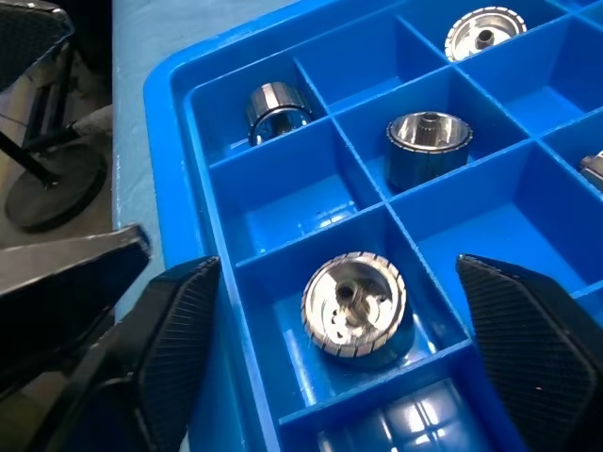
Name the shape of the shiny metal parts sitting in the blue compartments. Cylindrical, like short cups
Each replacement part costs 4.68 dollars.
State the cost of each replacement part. 4.68 dollars
Work out how far the metal roller seen at x=353, y=302 is from the surface at x=381, y=433. ~4.0 cm
Compare the depth of the surface at x=447, y=372 and the surface at x=417, y=178; which is closer to the camera? The surface at x=447, y=372
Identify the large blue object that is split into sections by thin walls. It is a plastic tray with compartments.
Looking at this photo, is the metal roller seen at x=353, y=302 farther from the camera than the surface at x=509, y=192? No
How far away does the surface at x=381, y=433 sit from the point where this was shot? ~11.2 cm
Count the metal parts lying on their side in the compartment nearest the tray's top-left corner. There is one metal part there.
